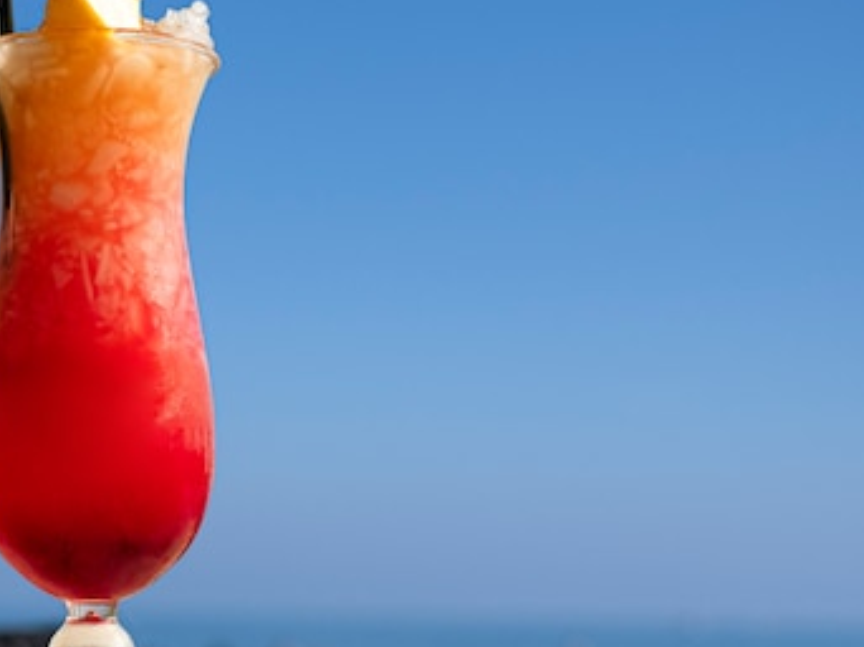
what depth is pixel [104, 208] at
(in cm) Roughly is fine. It's about 89 cm away.
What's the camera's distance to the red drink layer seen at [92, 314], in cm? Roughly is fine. Around 89 cm.
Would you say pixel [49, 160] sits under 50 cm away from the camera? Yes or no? No.
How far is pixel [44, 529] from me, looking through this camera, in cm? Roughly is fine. Depth: 87 cm.
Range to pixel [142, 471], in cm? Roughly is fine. I'd say 88 cm.
